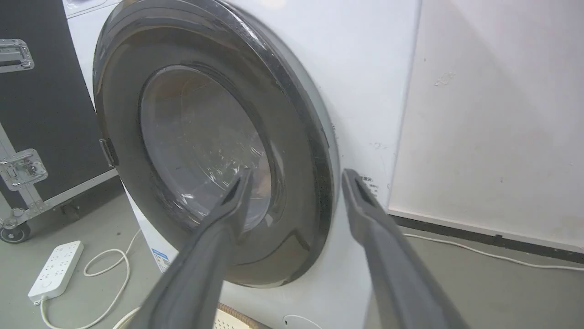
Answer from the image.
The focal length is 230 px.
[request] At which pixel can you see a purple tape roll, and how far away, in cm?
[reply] purple tape roll not visible
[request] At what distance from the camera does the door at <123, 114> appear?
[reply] 41.5 centimeters
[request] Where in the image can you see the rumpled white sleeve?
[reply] no rumpled white sleeve visible
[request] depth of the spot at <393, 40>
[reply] 20.7 centimeters
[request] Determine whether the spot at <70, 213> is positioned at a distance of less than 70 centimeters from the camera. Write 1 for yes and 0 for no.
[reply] 0
